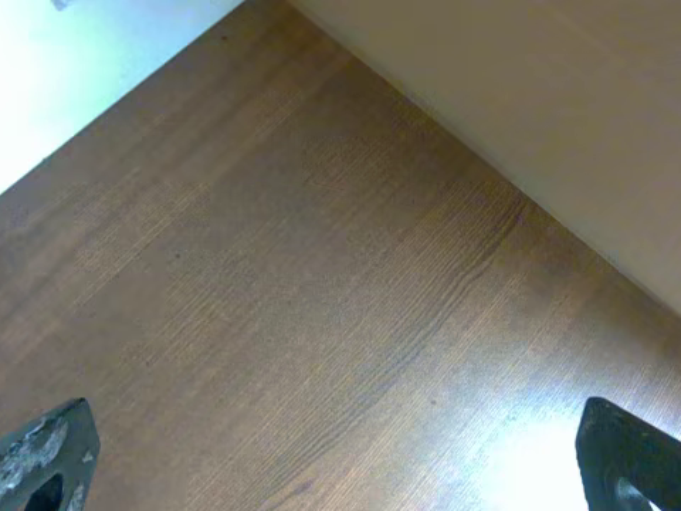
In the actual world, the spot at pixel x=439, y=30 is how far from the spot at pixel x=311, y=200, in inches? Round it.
The distance of the spot at pixel x=439, y=30 from the spot at pixel x=311, y=200 is about 8 inches.
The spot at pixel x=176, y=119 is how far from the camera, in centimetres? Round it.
From the lens, the spot at pixel x=176, y=119 is about 51 centimetres away.
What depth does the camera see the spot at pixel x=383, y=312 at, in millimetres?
Relative to the camera, the spot at pixel x=383, y=312 sits at a depth of 463 millimetres.
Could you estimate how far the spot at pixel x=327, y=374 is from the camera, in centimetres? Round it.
The estimated depth of the spot at pixel x=327, y=374 from the camera is 44 centimetres.
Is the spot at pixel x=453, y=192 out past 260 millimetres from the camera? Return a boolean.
true
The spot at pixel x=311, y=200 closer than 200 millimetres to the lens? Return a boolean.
false
